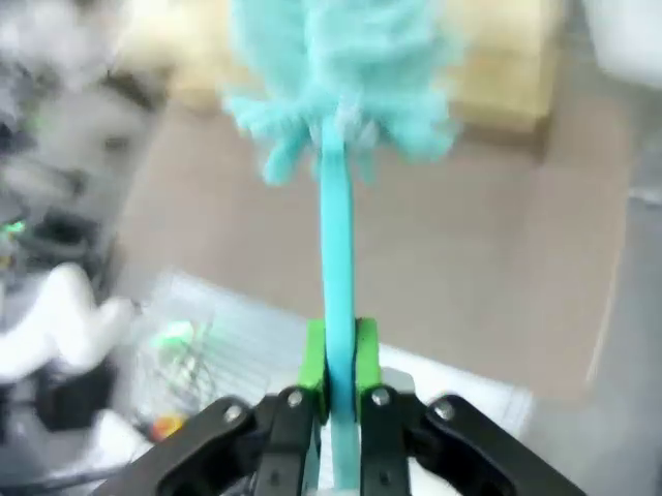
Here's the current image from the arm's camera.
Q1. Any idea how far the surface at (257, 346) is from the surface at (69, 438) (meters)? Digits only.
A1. 2.652

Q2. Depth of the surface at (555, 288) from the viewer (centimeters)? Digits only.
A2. 55.0

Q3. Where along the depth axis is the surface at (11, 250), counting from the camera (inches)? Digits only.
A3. 61.6

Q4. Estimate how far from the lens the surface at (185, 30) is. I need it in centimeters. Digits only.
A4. 53.5

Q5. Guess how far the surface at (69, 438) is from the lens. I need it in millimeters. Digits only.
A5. 2231

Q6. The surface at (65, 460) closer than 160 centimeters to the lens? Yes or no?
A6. No.

